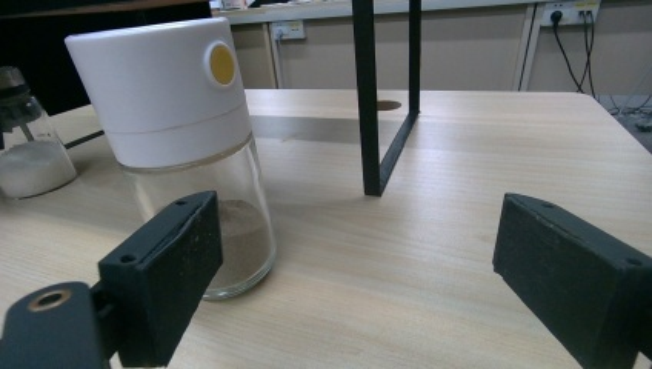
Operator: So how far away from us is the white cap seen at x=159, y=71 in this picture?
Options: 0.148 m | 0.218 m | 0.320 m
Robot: 0.148 m
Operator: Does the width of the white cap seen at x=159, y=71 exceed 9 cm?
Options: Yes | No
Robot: No
